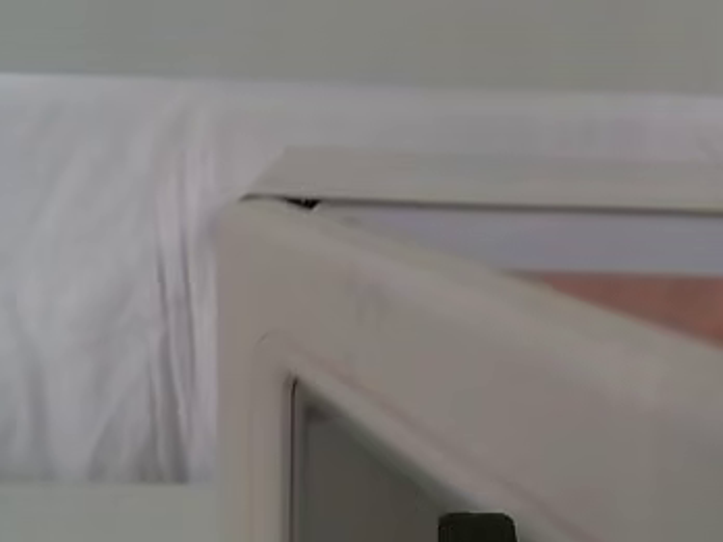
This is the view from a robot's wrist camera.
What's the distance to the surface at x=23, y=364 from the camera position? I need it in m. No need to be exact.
It's 0.70m away.
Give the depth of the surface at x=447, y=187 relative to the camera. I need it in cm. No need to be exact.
It's roughly 33cm from the lens.
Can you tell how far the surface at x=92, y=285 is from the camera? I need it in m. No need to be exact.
0.68m, roughly.
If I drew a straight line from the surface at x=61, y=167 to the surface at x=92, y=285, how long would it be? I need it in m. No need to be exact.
Around 0.10m, point to point.
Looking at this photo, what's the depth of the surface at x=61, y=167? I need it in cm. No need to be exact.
66cm, roughly.
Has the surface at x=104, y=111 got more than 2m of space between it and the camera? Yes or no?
No.
